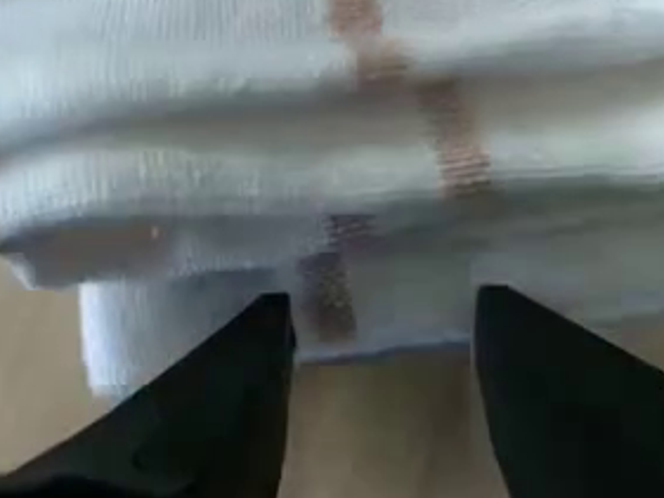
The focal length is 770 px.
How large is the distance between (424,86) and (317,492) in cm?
6.3

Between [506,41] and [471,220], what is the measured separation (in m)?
0.024

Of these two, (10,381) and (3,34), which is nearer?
(3,34)

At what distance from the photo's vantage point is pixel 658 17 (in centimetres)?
9.7

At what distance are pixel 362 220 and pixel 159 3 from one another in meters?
0.040

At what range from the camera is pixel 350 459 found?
11.9cm

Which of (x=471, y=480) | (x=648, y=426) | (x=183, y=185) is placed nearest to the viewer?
(x=648, y=426)

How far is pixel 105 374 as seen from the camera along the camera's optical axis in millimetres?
105

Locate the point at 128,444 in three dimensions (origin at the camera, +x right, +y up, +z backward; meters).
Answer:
(-0.017, -0.016, -0.063)

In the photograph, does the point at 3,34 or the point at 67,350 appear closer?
the point at 3,34

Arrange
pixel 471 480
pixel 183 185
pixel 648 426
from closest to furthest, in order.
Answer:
pixel 648 426
pixel 183 185
pixel 471 480

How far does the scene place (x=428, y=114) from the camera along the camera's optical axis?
98 millimetres

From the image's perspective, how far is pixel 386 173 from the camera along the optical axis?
95 mm

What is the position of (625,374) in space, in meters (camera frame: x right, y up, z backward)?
(0.030, -0.013, -0.080)

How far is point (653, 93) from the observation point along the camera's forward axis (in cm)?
9.9

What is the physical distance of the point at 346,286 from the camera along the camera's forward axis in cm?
10.6

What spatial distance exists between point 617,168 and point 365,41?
0.118 ft

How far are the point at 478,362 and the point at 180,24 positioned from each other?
61 mm

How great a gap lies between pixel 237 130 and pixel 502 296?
41mm

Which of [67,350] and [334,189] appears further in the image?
[67,350]

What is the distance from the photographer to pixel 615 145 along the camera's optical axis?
97 mm

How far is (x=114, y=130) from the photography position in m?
0.092

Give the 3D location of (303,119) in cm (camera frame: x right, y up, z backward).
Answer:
(-0.4, 1.7, -9.7)
